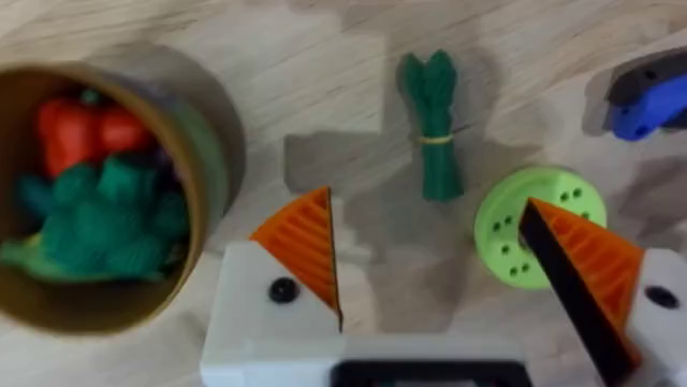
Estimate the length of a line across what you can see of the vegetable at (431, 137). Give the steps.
Real size ≈ 9.1 cm
Edges: (427, 60), (435, 199)
Size in pixels = sqrt((435 - 427)^2 + (199 - 60)^2) = 139 px
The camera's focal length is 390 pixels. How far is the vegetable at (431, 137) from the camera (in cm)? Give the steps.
Depth = focal length * real size / size in pixels = 390 * 9.1 / 139 = 25.5 cm
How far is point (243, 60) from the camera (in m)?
0.26
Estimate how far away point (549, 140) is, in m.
0.28
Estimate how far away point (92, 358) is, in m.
0.33
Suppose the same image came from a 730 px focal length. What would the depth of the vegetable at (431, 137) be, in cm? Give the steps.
Depth = focal length * real size / size in pixels = 730 * 9.1 / 139 = 47.8 cm
